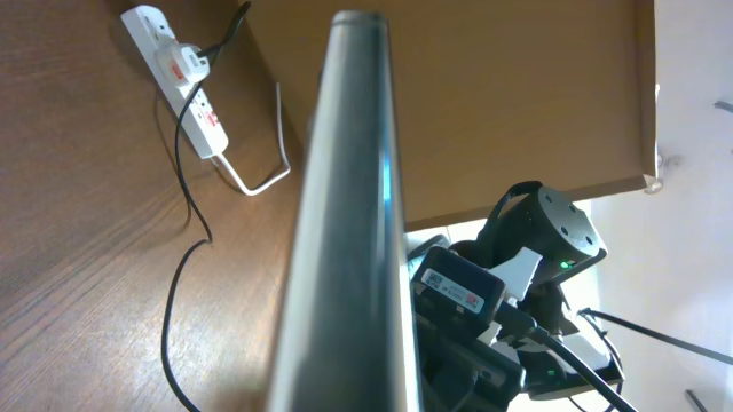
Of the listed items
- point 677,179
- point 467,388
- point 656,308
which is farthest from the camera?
point 656,308

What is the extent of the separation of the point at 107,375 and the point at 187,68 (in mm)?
359

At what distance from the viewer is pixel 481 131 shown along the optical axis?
86.4 centimetres

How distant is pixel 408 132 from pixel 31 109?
69.8cm

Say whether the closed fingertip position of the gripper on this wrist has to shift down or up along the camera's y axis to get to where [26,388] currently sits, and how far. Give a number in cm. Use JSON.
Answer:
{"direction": "down", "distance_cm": 10.2}

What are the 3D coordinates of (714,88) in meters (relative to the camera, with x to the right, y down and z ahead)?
(1.993, -0.678, 2.118)

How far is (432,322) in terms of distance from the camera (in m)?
0.221

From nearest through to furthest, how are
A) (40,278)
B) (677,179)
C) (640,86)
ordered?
(40,278), (640,86), (677,179)

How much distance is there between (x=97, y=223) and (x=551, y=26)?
2.740 ft

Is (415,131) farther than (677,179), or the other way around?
(677,179)

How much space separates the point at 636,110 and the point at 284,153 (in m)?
0.766

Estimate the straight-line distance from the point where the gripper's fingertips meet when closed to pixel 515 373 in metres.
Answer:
0.166

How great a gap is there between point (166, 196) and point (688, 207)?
10.002 ft

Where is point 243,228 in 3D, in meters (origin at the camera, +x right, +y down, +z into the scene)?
(-0.201, 0.035, 0.605)

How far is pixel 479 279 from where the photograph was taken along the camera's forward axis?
18.2 cm

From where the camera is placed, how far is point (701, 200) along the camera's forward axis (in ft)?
7.778

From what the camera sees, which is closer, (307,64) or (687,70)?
(307,64)

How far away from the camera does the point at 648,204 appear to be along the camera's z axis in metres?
2.450

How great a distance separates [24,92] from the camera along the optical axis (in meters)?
0.329

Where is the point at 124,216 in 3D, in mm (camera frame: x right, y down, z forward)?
(-259, 11, 393)

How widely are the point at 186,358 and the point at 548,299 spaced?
1.273 feet

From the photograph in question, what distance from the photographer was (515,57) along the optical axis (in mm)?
782

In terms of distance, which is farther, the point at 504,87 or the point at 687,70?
the point at 687,70

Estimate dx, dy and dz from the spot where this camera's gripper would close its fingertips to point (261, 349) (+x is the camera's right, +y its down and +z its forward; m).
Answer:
(-0.161, 0.186, 0.474)

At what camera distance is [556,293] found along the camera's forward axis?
306mm

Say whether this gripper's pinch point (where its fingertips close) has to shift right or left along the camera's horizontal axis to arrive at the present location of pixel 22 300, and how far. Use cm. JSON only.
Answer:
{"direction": "left", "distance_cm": 26.6}

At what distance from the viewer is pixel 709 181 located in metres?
2.314
